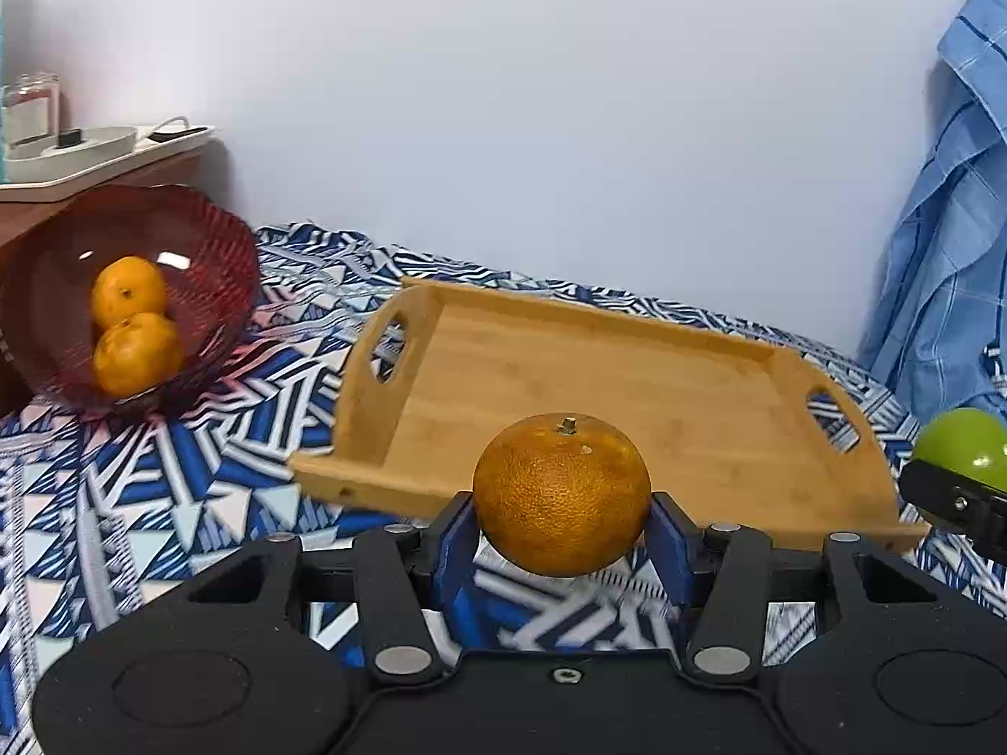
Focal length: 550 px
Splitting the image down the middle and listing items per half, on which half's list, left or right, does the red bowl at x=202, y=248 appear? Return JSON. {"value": "left"}
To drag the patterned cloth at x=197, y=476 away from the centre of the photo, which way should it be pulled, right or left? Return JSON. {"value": "left"}
